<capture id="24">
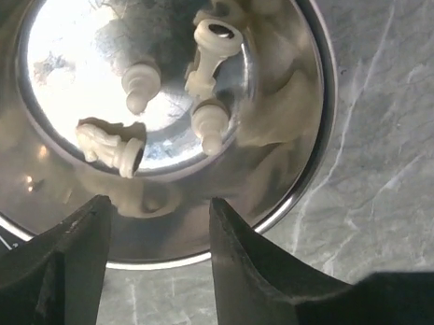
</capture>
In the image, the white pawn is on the left.
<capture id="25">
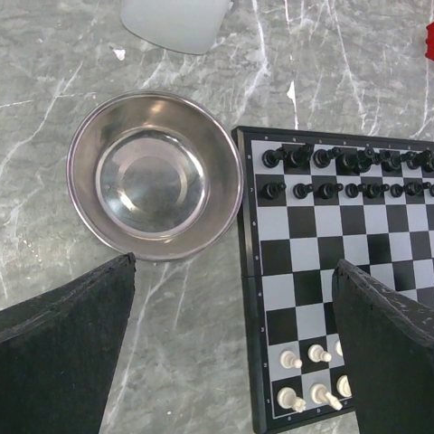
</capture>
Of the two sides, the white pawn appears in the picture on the right.
